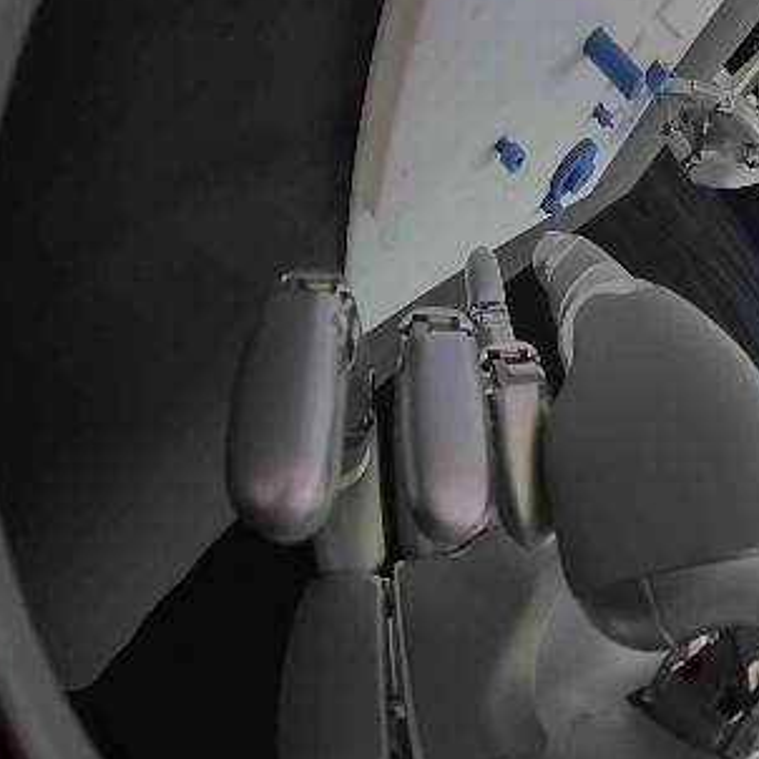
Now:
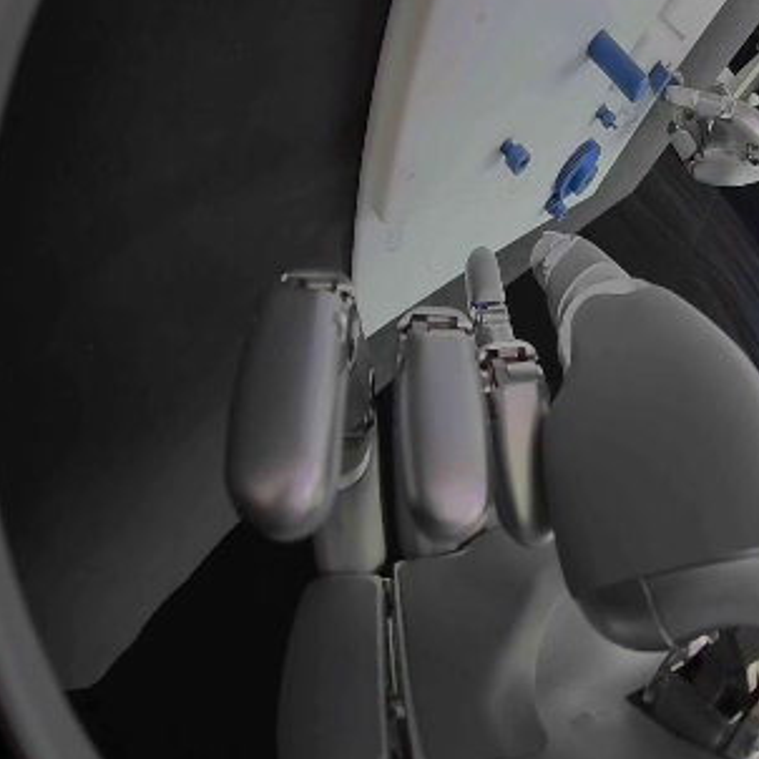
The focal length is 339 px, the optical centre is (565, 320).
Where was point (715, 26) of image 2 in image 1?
[712, 25]
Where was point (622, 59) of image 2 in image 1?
[619, 56]
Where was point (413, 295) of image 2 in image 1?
[409, 293]
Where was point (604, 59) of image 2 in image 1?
[601, 56]
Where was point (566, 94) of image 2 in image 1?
[563, 92]
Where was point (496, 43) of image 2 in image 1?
[491, 39]
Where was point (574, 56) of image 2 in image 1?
[570, 53]
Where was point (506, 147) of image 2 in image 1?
[501, 144]
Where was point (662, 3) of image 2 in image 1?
[659, 2]
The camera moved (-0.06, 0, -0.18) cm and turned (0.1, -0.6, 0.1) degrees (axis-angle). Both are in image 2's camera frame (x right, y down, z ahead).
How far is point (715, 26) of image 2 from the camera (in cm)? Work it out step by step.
In image 1: (712, 25)
Lens distortion: too large to triangulate
Depth ~ 36.1 cm
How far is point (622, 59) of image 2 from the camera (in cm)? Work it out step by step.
In image 1: (619, 56)
Lens distortion: too large to triangulate
Depth ~ 16.2 cm
